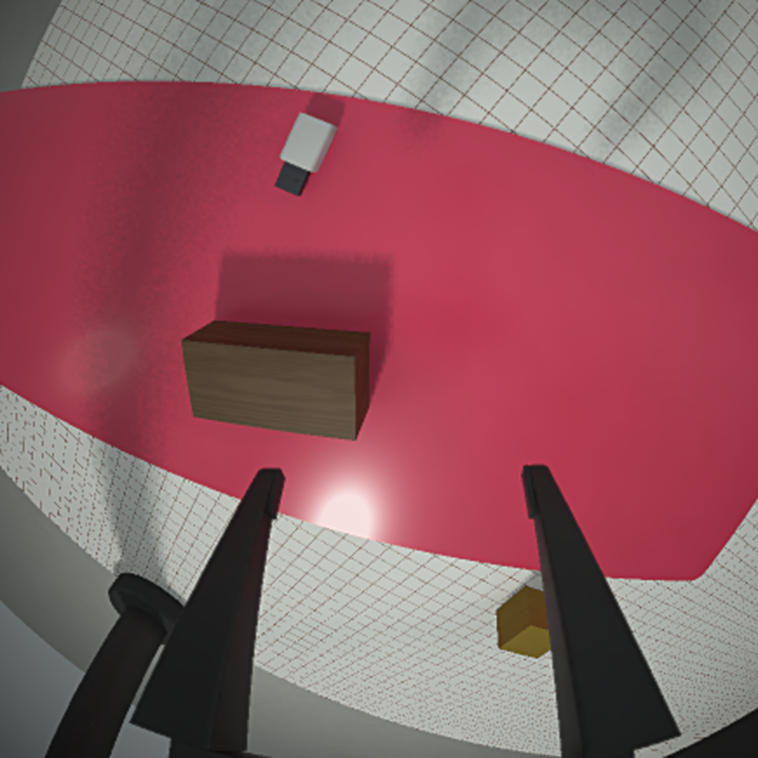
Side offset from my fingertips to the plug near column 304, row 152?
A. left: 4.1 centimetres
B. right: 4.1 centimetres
A
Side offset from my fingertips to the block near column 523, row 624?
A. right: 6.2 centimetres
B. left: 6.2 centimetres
A
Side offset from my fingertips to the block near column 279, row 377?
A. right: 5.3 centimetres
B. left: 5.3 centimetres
B
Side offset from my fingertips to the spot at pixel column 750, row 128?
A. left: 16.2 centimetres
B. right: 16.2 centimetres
B
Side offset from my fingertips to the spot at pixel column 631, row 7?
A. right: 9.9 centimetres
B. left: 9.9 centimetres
A
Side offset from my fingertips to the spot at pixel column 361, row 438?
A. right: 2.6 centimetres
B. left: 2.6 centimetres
B
